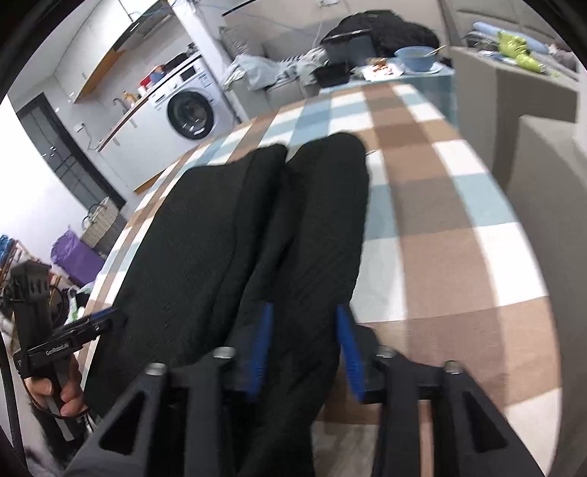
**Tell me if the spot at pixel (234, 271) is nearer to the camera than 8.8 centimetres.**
No.

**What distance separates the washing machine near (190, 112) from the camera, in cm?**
165.8 centimetres.

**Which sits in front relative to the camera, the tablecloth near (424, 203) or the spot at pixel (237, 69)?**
The tablecloth near (424, 203).

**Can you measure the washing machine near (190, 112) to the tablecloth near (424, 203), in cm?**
209.5 centimetres.

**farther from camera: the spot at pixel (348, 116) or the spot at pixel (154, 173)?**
The spot at pixel (154, 173).

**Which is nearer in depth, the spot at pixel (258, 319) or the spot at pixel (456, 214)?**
The spot at pixel (258, 319).

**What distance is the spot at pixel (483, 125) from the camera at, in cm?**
41.5 centimetres.

